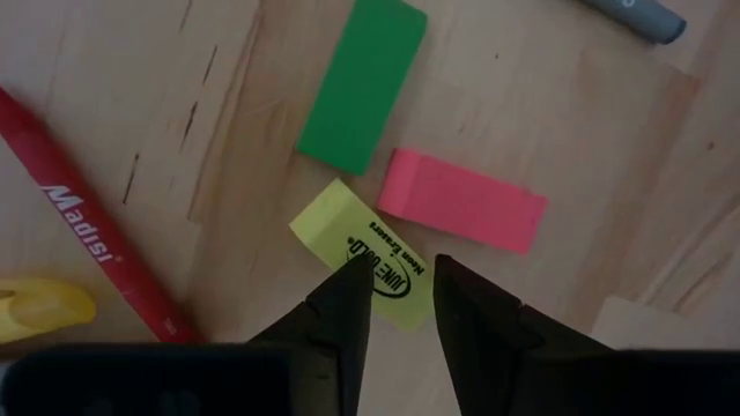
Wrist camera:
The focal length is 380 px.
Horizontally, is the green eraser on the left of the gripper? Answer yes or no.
Yes.
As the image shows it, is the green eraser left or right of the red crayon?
Right.
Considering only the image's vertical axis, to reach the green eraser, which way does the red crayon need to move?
Up.
